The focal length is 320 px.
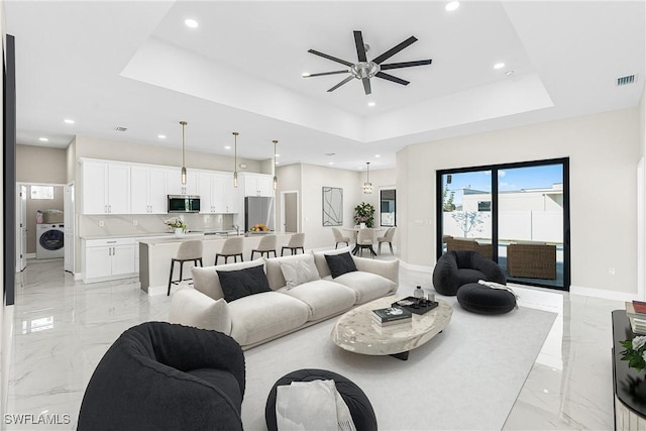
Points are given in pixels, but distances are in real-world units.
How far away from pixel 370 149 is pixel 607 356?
5.98m

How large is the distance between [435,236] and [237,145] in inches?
196

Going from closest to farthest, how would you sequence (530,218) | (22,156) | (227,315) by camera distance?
(227,315), (530,218), (22,156)

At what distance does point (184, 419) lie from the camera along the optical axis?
3.85ft

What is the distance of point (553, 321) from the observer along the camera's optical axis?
12.8ft

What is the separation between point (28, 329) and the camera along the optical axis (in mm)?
3664

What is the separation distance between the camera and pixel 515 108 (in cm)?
505

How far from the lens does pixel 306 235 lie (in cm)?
1038

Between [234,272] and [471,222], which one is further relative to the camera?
[471,222]

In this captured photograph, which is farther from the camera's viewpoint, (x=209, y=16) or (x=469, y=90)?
(x=469, y=90)

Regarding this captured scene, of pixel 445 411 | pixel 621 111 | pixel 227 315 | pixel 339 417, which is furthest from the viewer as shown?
pixel 621 111

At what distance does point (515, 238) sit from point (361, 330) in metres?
4.62

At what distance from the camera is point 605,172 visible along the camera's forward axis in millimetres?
5000

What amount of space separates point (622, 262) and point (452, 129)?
338 centimetres

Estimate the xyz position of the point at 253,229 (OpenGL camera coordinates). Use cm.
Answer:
(-163, -33, -748)

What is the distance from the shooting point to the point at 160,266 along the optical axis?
5.35 meters

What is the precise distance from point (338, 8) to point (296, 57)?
3.73 feet

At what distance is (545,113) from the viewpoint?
200 inches

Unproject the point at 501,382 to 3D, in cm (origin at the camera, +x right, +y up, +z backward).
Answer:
(143, -134, -255)

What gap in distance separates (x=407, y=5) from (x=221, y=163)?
659cm

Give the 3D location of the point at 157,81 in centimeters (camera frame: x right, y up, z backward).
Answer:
(-206, 168, -396)

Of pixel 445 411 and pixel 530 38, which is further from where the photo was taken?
pixel 530 38

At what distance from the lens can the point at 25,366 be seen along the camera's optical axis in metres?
2.84
